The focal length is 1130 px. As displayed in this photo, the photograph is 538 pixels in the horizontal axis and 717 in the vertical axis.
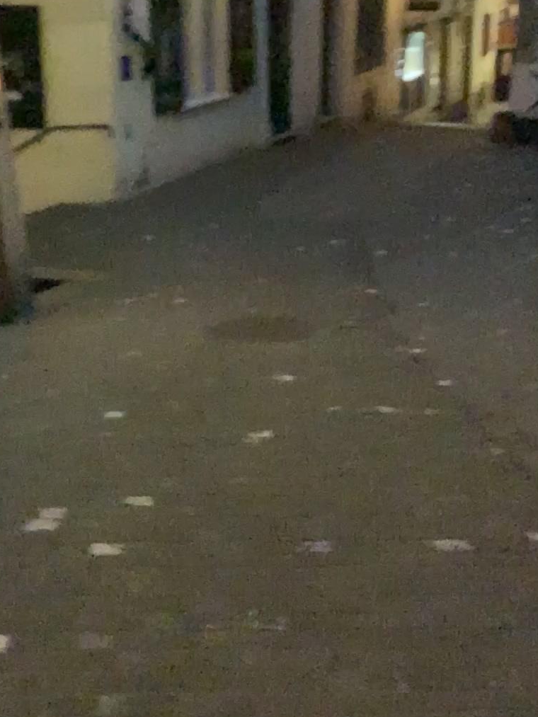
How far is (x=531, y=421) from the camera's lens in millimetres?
4990

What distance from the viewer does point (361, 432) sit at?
482cm

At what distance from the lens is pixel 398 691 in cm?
281

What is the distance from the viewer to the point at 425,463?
447 centimetres

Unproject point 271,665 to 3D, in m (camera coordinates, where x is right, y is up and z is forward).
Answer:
(0.00, -0.76, 2.91)

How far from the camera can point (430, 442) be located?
471cm

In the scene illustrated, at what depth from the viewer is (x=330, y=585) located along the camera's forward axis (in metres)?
3.38

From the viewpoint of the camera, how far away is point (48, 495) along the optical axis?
4029 mm

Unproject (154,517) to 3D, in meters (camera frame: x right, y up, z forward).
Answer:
(-0.38, -0.53, 3.86)

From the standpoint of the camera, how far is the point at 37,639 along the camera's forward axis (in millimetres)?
3000

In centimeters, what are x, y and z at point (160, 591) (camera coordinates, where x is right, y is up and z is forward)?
(-31, -66, 331)

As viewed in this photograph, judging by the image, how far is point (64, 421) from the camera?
485 cm
